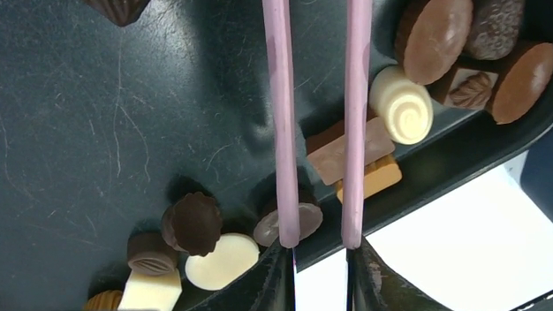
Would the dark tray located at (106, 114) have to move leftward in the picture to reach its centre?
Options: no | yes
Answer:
no
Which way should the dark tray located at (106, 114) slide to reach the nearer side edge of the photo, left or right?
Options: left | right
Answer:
left
